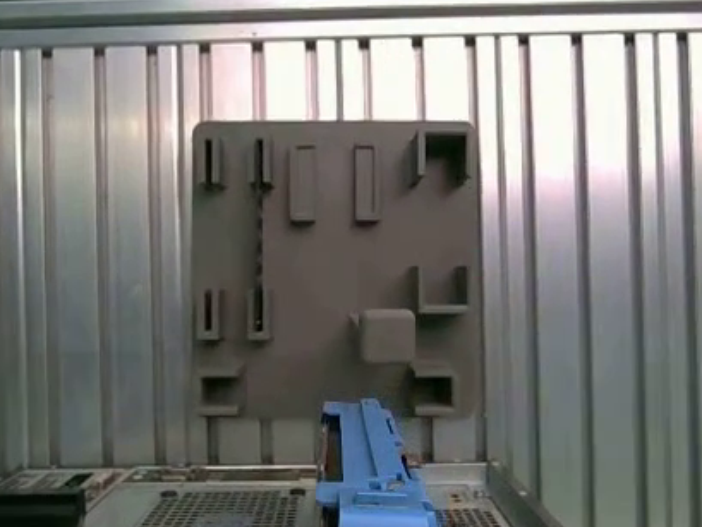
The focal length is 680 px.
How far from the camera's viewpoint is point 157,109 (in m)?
0.51

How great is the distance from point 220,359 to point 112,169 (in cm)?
16.3

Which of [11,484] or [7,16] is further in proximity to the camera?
[7,16]

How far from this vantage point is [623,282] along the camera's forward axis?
20.06 inches

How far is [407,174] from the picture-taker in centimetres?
49.7

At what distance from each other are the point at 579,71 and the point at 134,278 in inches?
14.41

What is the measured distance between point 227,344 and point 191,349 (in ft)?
0.09

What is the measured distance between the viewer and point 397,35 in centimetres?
51.2

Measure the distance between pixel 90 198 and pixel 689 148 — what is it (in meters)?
0.45

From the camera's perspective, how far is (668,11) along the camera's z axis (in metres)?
0.52

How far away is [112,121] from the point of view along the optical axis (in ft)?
1.65

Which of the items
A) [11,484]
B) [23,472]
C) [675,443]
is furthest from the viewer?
[675,443]

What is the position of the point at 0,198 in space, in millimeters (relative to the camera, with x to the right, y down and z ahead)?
(-262, -49, 499)

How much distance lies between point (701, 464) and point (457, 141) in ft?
0.99

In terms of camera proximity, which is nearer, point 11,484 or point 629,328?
point 11,484

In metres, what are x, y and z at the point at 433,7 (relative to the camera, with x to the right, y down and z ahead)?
(0.061, -0.190, 0.513)

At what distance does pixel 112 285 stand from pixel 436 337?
0.24m

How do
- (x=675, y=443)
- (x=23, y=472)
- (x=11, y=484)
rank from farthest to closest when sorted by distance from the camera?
(x=675, y=443)
(x=23, y=472)
(x=11, y=484)

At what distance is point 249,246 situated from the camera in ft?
1.61

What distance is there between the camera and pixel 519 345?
1.660 ft

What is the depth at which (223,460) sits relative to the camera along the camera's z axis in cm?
49.5

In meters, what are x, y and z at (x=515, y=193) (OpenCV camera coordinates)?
(0.122, -0.052, 0.510)
